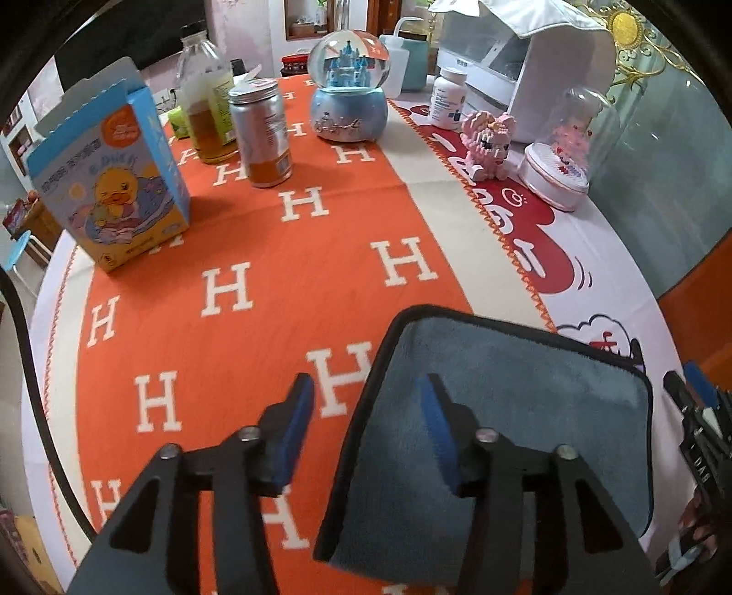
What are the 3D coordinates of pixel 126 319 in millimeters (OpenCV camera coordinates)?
(-218, 9, 190)

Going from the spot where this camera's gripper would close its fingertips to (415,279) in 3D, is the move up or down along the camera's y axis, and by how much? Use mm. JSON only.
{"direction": "up", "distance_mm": 59}

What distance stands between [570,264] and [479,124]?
186mm

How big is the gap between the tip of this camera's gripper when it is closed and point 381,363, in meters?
0.04

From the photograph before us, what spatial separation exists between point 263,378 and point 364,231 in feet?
0.49

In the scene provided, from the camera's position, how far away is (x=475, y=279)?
0.741ft

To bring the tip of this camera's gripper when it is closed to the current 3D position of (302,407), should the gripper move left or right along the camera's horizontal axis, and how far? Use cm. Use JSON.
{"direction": "left", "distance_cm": 2.3}

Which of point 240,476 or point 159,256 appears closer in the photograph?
point 240,476

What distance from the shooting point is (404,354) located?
0.17 m

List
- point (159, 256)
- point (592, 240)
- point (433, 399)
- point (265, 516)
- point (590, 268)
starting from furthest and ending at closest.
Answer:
point (592, 240) → point (590, 268) → point (159, 256) → point (265, 516) → point (433, 399)

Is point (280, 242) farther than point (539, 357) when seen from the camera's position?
Yes

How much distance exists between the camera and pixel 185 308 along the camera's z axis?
0.20 metres

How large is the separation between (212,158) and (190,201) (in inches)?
3.12

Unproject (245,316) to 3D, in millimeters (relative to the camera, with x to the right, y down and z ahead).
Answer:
(-90, 5, 199)

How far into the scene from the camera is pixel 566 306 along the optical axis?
0.725 feet

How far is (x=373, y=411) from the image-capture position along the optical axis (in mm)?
155

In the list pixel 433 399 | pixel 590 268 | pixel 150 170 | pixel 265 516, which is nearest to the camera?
pixel 433 399

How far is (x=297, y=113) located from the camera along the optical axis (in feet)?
1.19

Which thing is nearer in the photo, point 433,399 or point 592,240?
point 433,399

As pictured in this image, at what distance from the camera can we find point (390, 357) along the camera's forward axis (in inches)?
6.72

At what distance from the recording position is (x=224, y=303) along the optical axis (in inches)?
8.00

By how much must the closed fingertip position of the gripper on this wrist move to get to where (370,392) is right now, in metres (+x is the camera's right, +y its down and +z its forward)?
(0.004, 0.014, 0.029)

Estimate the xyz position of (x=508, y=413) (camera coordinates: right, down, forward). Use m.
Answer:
(0.098, 0.070, 0.164)

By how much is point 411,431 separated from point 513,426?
0.07 m

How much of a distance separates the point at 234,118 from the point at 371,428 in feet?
0.91

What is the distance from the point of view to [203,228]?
240 mm

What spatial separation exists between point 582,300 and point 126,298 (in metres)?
0.46
